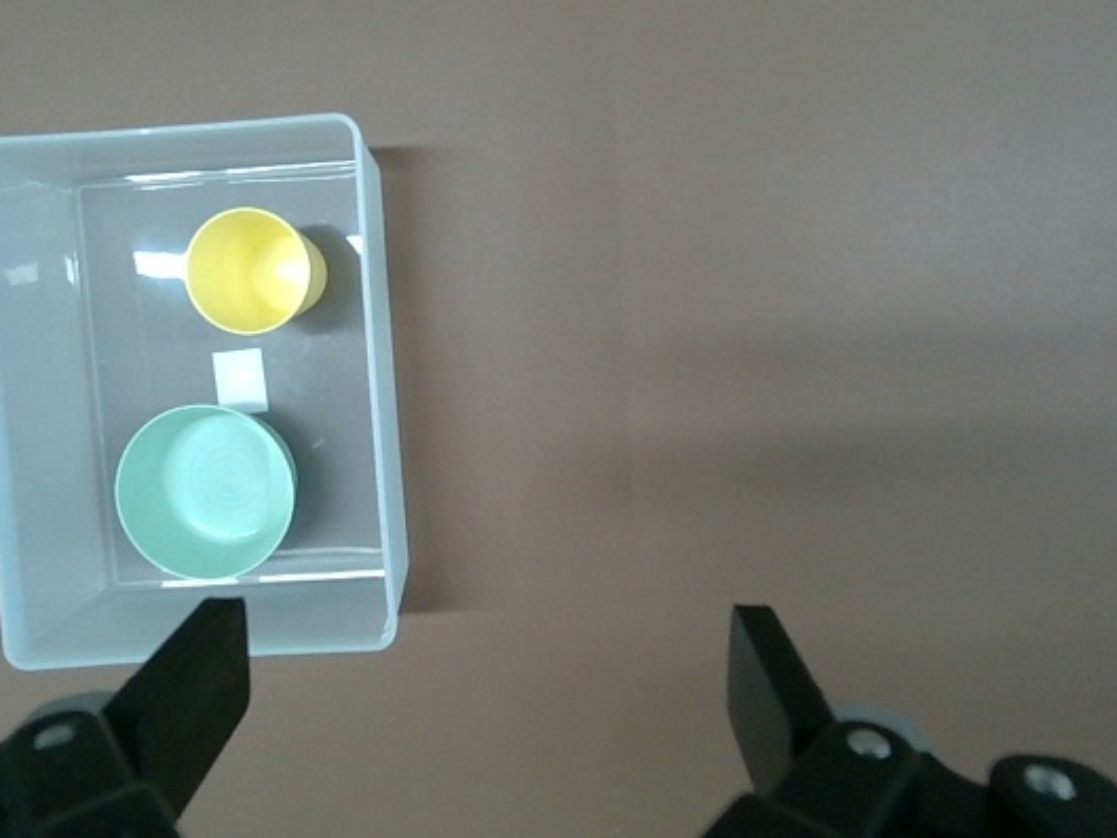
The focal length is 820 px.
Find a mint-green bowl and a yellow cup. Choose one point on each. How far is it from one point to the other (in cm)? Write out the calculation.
Mint-green bowl: at (205, 484), depth ~ 59.0 cm
Yellow cup: at (256, 273), depth ~ 56.8 cm
Difference across the image ~ 15.7 cm
Depth difference = 59.0 - 56.8 = 2.2 cm
Straight-line distance = sqrt(difference across the image**2 + depth difference**2) = sqrt(15.7**2 + 2.2**2) = 15.9 cm
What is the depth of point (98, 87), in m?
0.573
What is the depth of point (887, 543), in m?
0.588
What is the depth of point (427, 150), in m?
0.575
